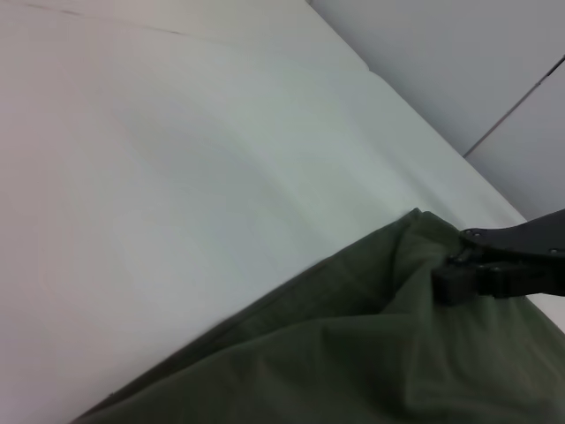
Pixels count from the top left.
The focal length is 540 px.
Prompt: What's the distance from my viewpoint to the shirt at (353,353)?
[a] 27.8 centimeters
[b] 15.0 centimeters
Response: [a]

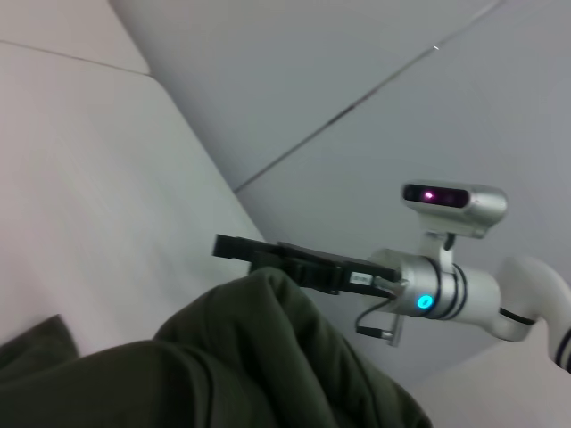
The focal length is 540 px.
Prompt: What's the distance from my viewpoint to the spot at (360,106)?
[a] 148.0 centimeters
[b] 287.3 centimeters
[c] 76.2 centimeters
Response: [c]

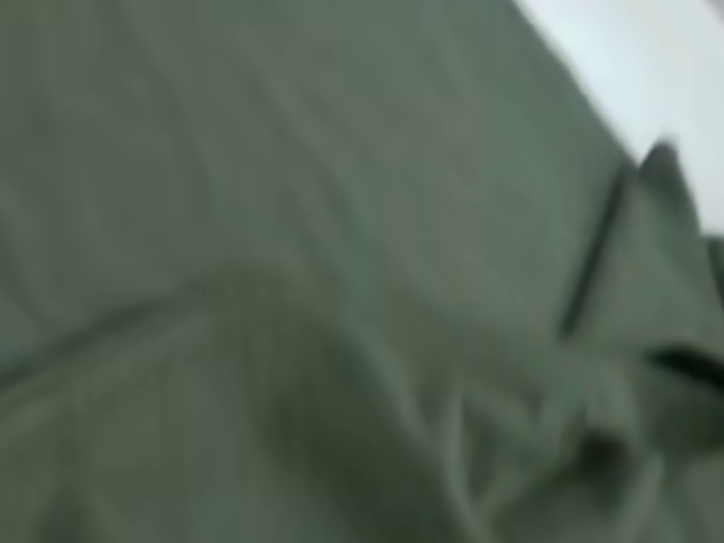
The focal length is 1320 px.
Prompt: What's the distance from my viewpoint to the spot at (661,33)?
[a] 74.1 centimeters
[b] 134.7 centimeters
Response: [a]

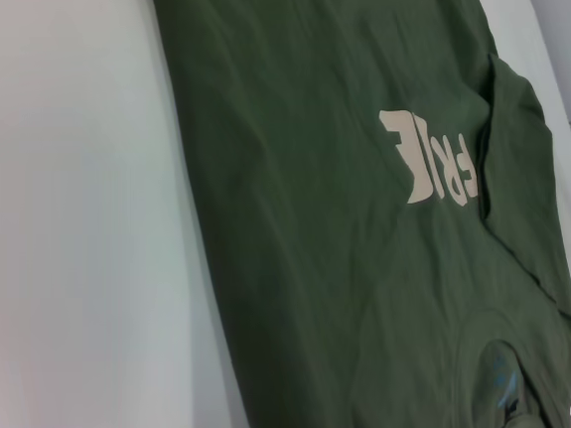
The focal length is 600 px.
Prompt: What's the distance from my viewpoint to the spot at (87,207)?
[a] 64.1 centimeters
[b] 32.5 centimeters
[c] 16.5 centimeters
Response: [c]

